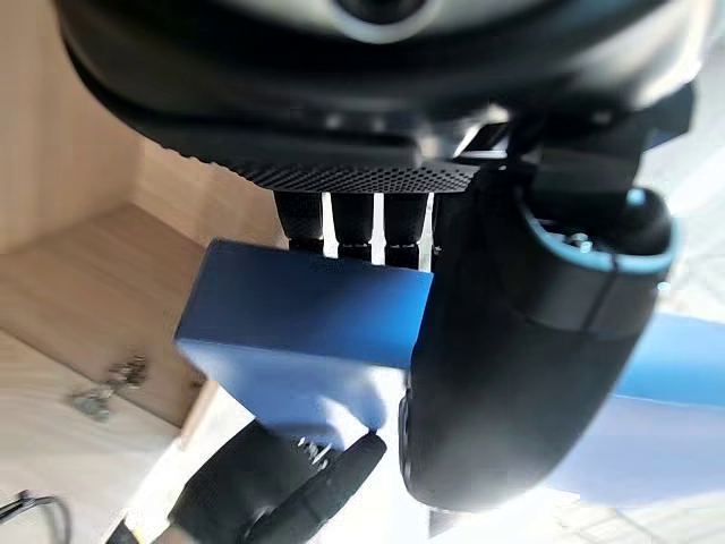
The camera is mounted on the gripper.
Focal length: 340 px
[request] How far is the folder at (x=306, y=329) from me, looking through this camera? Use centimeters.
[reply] Around 11 centimeters
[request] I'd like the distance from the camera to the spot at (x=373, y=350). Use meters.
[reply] Around 0.11 meters
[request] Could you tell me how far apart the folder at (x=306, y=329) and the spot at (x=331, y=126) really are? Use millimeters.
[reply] Around 71 millimeters
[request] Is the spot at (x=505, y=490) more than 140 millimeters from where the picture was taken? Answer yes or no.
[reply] No
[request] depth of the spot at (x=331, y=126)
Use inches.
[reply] Around 2 inches
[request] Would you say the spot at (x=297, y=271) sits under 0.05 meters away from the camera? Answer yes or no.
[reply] No
